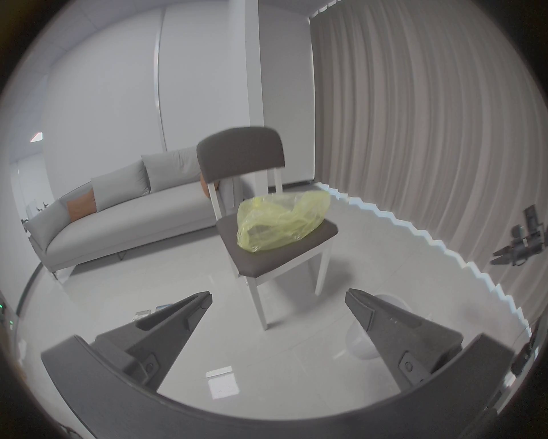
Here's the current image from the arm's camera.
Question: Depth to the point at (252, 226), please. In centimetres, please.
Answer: 42

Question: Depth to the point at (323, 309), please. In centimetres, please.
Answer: 66

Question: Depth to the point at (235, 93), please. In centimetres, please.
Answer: 103

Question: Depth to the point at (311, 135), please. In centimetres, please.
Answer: 202

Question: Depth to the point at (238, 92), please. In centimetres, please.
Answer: 98

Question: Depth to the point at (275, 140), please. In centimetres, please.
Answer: 64

